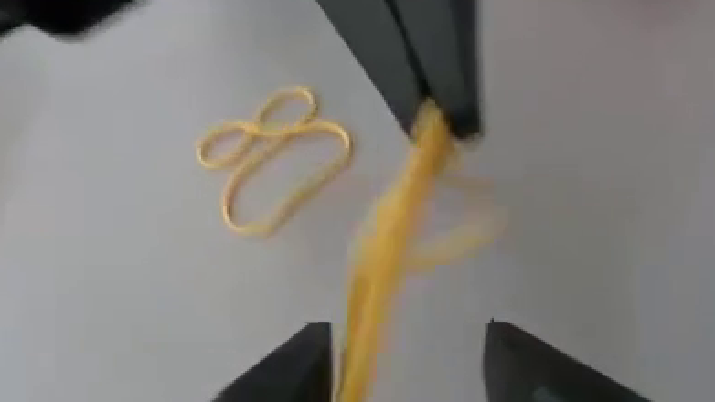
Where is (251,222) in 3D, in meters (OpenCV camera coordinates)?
(-0.044, 0.009, 0.247)

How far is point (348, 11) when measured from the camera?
105mm

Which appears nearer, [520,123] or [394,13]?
[394,13]

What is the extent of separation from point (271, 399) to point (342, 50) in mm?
262

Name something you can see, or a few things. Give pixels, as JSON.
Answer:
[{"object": "yellow rubber band", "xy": [375, 271]}]

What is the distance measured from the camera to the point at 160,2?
40.6cm

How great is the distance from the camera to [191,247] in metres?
0.245

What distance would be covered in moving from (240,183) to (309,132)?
4.0 cm

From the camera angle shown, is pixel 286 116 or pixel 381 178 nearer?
pixel 381 178

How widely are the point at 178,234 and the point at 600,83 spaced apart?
18.8cm

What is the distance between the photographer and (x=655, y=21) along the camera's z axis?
26.8 cm

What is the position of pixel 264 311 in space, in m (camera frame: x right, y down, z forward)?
(-0.034, 0.041, 0.214)

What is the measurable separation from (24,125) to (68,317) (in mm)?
163

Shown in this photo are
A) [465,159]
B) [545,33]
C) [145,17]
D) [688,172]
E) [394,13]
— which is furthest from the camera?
[145,17]

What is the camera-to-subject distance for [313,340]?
96 millimetres

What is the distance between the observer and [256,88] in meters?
0.311

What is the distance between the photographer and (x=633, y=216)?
0.665ft

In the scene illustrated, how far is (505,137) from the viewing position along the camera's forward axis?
243 mm
